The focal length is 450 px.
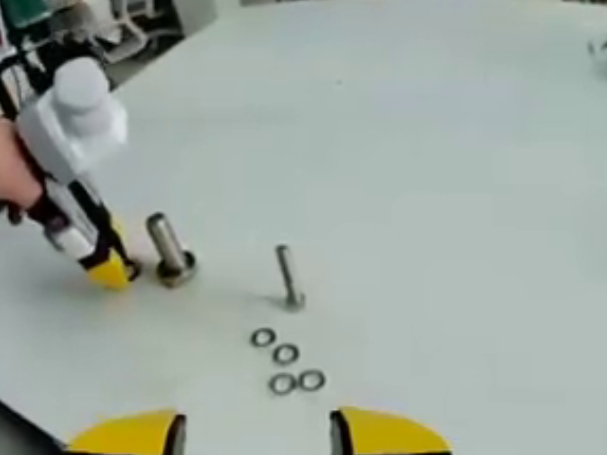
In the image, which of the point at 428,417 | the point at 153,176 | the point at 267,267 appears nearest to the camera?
the point at 428,417

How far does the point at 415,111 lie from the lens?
548 mm

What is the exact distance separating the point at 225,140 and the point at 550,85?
0.473 m

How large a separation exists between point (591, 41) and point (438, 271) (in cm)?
68.2

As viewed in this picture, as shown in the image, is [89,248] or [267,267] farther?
[267,267]

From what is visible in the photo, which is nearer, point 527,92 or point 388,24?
point 527,92

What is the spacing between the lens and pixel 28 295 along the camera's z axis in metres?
0.400

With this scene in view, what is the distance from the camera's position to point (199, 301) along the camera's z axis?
364mm

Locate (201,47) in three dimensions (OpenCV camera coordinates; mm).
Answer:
(-222, -410, 942)

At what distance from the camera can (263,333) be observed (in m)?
0.329

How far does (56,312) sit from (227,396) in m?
0.205

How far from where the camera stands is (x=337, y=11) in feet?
3.248

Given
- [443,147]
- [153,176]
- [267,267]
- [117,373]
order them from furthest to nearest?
[153,176]
[443,147]
[267,267]
[117,373]

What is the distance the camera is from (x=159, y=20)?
3.508 metres

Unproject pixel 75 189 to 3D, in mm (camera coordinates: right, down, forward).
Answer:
(-193, -32, 345)

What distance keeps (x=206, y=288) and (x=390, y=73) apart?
1.498ft

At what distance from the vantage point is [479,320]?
30.5 cm

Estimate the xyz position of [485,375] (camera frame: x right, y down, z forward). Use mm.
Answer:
(124, 97, 271)

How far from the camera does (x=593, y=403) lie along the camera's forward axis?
9.24 inches

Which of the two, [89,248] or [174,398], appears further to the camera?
[89,248]

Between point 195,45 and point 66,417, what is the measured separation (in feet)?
2.935

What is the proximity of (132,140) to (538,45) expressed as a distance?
28.03 inches

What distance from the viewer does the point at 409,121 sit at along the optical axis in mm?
532
